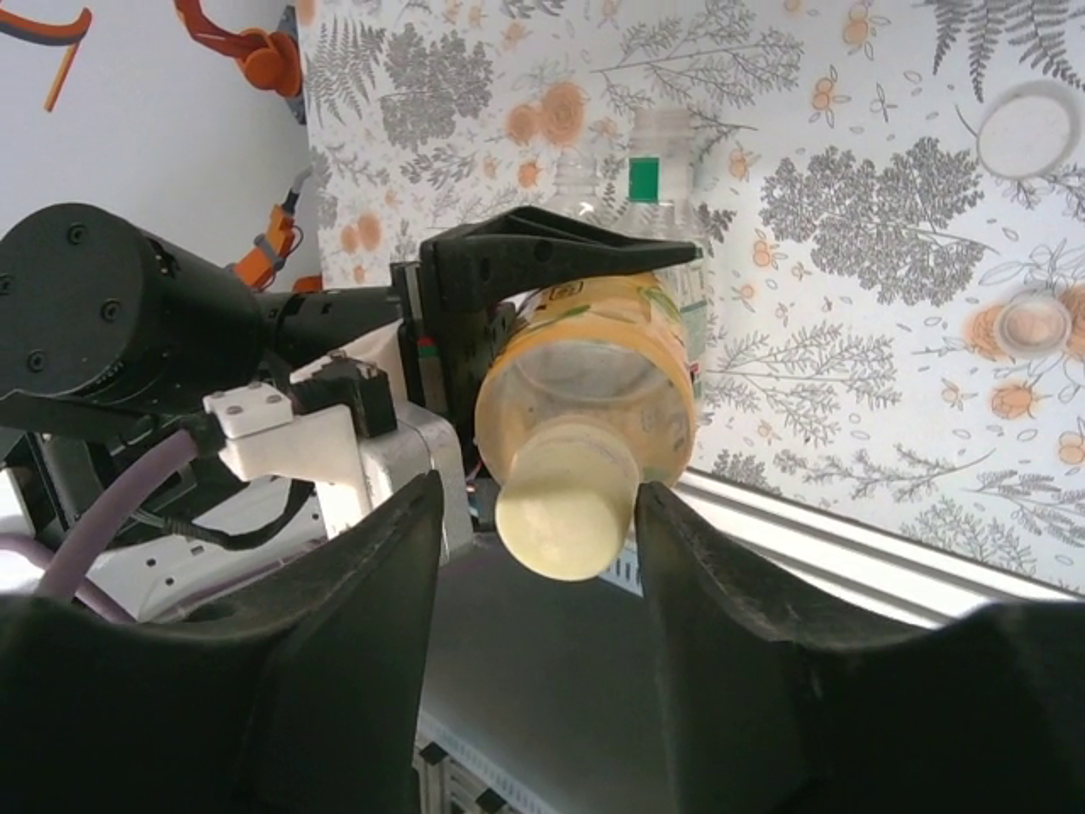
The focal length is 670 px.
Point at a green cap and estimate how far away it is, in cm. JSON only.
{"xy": [646, 178], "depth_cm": 41.7}
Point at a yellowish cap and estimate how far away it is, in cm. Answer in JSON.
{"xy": [568, 501], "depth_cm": 14.4}
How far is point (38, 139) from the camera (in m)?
0.61
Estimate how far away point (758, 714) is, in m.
0.06
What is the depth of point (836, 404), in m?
0.43
